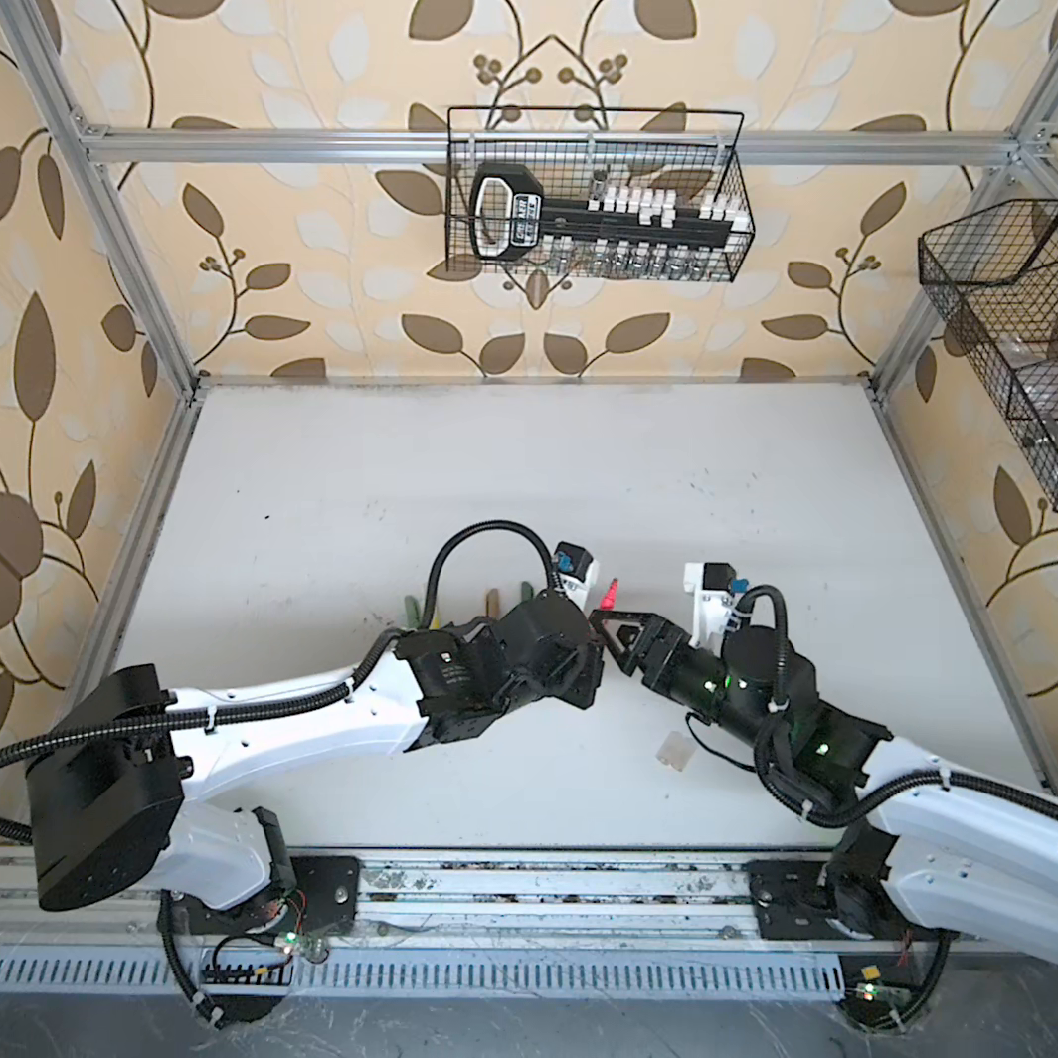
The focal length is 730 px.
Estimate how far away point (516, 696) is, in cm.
61.6
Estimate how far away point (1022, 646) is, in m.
0.952
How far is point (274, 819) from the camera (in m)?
0.704
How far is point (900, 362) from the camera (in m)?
1.189
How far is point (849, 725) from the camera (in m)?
0.626
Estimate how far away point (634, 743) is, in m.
0.856
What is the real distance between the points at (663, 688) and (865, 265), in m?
0.744
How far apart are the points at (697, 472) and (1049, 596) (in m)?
0.454
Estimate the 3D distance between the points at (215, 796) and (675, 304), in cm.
94.8
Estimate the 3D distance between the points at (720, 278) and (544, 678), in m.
0.553
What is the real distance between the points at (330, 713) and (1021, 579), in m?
0.922
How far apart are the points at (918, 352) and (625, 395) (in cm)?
47.1
